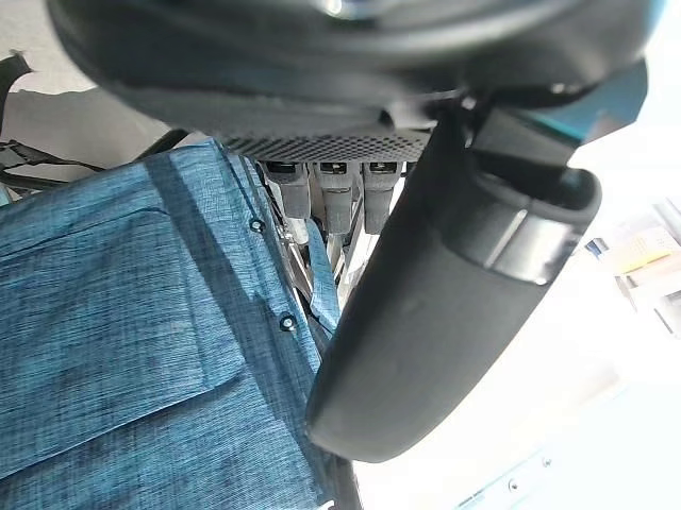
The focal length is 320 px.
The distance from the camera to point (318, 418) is 8.5 centimeters.
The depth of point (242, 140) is 8.4 centimeters.
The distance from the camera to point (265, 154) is 9.7 centimeters.
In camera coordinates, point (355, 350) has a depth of 7.3 centimeters.
